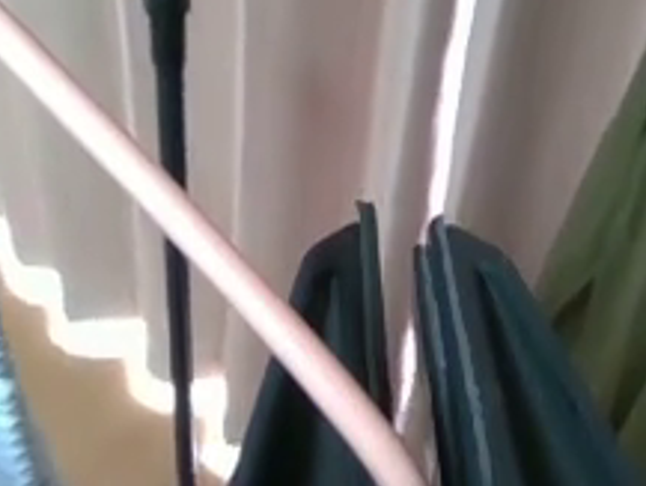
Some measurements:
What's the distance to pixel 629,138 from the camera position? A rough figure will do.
24 inches

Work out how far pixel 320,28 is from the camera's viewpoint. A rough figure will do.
31 inches

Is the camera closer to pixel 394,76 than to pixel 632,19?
no

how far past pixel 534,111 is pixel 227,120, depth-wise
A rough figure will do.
8 inches

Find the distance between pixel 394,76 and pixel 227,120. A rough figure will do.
8 inches

